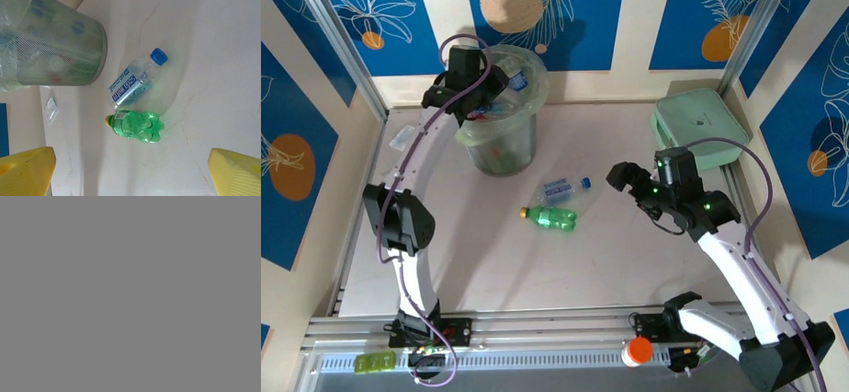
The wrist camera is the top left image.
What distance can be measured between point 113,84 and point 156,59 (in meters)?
0.11

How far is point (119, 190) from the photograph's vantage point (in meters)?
0.42

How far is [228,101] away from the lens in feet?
0.85

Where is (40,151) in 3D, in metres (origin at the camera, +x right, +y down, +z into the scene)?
(-0.047, 0.028, 0.083)

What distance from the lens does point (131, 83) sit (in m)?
0.33

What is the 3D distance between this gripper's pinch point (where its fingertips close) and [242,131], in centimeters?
23.3

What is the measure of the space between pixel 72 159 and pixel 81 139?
0.10 m

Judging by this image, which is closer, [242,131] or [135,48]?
[242,131]

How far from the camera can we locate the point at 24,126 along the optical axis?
29.15 inches

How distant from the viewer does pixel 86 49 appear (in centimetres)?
41.1

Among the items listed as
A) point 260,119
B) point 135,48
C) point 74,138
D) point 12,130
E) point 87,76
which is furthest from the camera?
point 12,130

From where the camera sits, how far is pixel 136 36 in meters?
0.39

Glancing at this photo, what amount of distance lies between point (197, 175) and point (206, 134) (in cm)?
7.9

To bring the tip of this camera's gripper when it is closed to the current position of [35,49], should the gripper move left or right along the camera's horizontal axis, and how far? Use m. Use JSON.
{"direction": "left", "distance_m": 0.191}

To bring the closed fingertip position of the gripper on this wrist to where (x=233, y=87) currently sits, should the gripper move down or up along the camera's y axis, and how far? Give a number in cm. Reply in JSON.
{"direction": "up", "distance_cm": 5.0}

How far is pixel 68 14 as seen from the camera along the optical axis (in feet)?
1.26

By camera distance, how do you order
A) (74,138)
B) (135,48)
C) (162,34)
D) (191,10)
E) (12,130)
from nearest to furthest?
(191,10) → (162,34) → (135,48) → (74,138) → (12,130)

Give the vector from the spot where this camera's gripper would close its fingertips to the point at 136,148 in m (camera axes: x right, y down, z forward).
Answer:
(0.014, 0.088, 0.292)

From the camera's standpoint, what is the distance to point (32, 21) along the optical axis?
1.002 feet

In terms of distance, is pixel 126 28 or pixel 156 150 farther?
pixel 126 28

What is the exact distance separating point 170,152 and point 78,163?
1.176 ft

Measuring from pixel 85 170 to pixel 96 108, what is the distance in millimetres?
215

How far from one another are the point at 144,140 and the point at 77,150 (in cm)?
34.6

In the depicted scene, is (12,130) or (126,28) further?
(12,130)

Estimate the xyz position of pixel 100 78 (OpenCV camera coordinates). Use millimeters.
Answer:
(-86, -58, 478)

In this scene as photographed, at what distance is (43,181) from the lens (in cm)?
8.5

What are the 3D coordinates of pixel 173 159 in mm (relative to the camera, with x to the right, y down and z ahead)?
(88, 123, 322)
